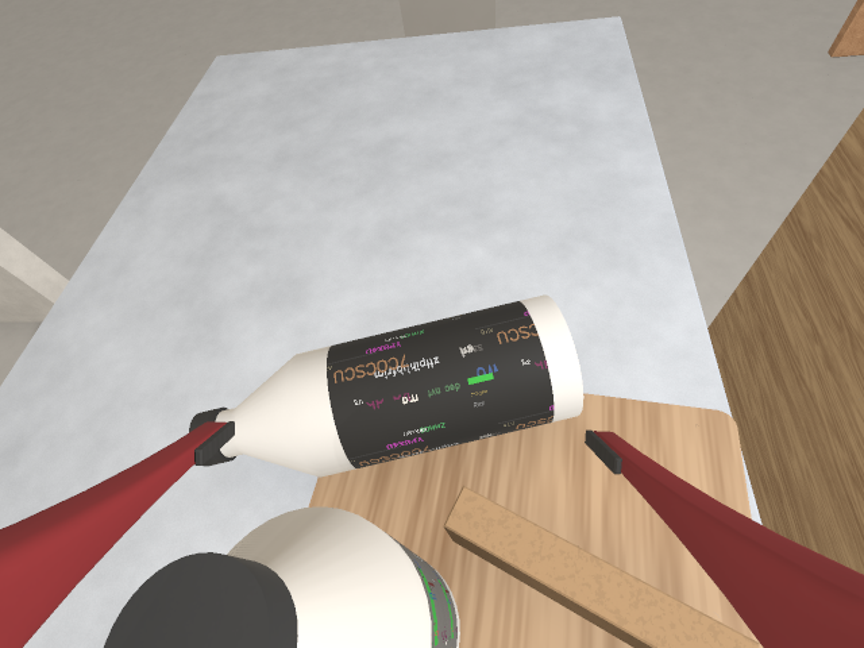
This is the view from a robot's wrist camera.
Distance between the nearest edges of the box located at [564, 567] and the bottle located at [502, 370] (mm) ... 26
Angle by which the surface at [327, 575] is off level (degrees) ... 60
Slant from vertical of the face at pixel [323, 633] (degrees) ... 30
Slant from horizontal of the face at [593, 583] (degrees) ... 0
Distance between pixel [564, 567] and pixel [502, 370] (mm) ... 86
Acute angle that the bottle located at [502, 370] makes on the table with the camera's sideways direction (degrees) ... 11
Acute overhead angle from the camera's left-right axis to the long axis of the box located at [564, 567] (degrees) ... 29
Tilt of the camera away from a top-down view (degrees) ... 34
